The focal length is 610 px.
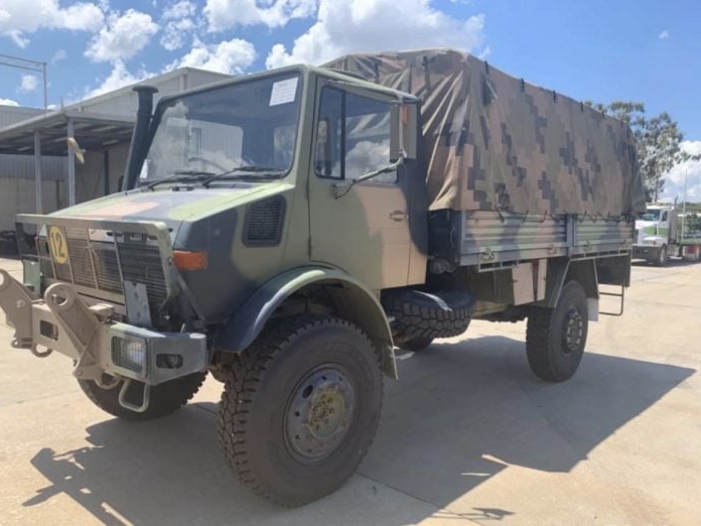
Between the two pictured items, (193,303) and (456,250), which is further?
(456,250)

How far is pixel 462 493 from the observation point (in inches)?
146

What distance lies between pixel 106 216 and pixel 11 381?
3155 millimetres

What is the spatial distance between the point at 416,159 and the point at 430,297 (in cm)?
101

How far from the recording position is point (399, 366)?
6814 mm

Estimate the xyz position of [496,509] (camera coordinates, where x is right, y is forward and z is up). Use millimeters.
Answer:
(846, 3534, -1432)

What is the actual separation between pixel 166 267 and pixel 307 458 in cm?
137

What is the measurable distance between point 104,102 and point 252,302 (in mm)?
21818

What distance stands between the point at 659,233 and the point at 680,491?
23763mm

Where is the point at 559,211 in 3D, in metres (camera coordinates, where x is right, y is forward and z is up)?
(2.03, 5.91, 0.50)

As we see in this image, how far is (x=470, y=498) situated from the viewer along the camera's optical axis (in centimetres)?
365

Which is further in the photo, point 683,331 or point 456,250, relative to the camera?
point 683,331

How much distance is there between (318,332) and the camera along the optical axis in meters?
3.48

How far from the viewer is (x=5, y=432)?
443 centimetres

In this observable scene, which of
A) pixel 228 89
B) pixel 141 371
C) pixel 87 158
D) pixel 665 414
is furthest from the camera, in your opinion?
pixel 87 158

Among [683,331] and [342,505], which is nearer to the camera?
[342,505]

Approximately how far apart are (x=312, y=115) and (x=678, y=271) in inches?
885

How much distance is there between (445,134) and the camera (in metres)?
4.59

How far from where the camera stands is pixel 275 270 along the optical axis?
3455 millimetres

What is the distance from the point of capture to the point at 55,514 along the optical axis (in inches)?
129

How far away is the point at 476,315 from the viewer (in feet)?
18.4

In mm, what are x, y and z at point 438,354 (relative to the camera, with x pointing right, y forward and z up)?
(1071, 7382, -1108)

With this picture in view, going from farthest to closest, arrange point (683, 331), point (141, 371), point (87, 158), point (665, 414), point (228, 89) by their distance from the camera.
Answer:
point (87, 158) → point (683, 331) → point (665, 414) → point (228, 89) → point (141, 371)
